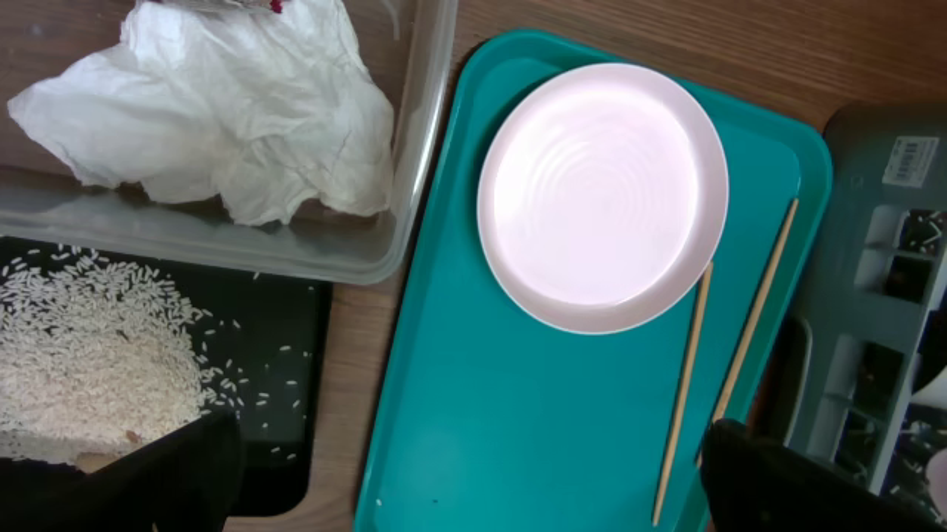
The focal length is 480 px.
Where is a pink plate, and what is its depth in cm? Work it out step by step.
Location: (602, 194)
Opposite edges: (602, 65), (602, 333)
Span in pixels = 333 − 65 = 268 px
True span ≈ 18.6 cm
Depth = focal length × true span ÷ span in pixels = 480 × 18.6 ÷ 268 = 33.3 cm
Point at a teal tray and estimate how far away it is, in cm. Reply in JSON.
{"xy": [524, 420], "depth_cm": 37.9}
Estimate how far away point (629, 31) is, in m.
0.33
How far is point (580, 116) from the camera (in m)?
0.33
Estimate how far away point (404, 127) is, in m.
0.31
